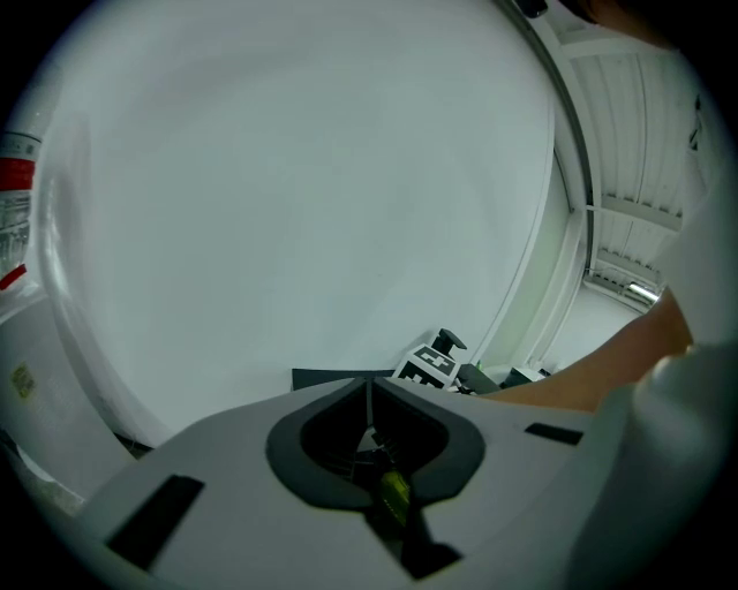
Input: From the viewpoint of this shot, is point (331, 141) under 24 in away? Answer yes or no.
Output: Yes.
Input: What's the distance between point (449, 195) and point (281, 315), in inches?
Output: The distance is about 19.1 in.
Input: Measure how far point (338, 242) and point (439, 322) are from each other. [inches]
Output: Approximately 16.2 in.
